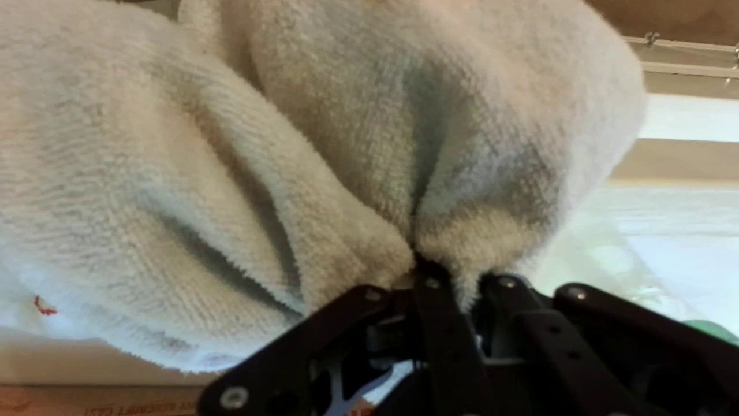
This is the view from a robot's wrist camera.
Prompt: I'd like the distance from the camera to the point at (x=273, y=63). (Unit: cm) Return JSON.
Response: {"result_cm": 11.8}

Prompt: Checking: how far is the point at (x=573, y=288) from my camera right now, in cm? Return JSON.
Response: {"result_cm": 12.2}

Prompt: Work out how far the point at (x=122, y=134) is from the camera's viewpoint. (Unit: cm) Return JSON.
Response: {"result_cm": 10.8}

